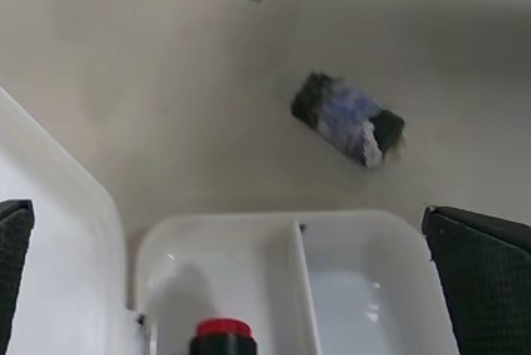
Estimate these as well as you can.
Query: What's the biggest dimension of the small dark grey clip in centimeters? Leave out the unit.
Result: 4.0
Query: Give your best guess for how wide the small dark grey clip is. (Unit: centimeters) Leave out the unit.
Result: 2.2
